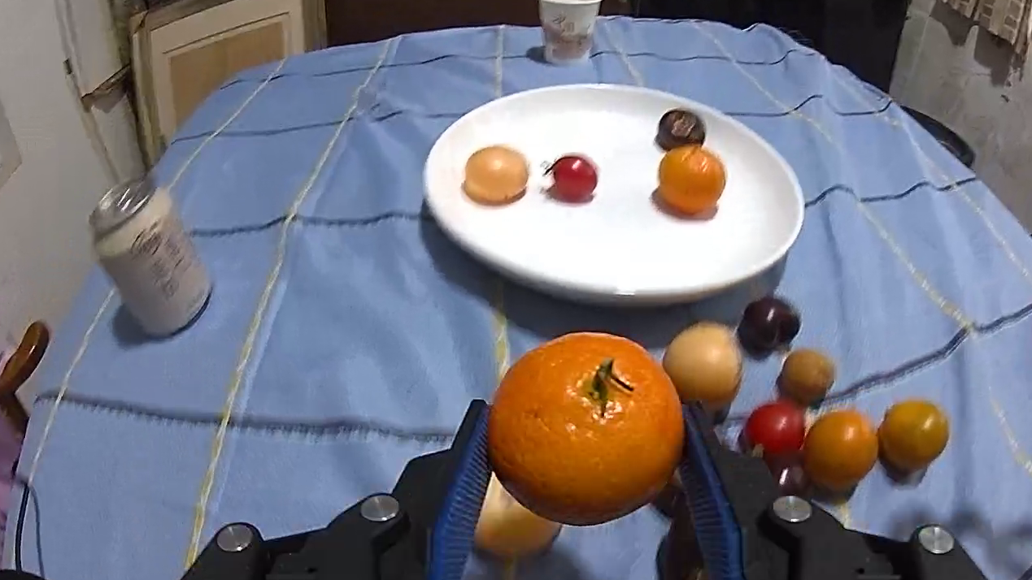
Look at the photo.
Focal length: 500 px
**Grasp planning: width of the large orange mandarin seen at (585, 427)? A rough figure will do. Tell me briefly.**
About 0.04 meters, judging by the image.

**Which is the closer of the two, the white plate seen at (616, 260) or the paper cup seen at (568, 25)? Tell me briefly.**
Should be the white plate.

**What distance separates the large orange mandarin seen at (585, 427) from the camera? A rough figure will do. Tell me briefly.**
Roughly 0.10 meters from the viewpoint.

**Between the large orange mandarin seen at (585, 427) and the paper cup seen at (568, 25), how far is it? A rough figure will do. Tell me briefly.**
Roughly 0.53 meters.

